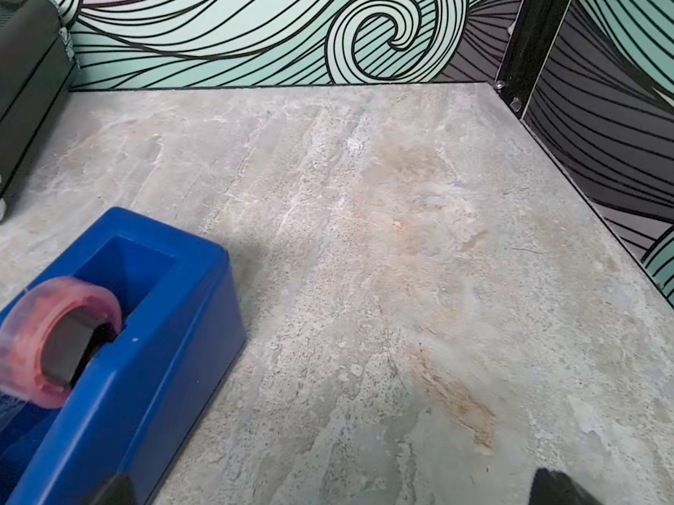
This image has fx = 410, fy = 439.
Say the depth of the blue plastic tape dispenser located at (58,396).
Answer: Approx. 12.9cm.
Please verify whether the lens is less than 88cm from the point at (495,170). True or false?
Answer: True.
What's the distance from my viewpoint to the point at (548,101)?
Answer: Approx. 44.4cm.
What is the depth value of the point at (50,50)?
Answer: Approx. 33.0cm.
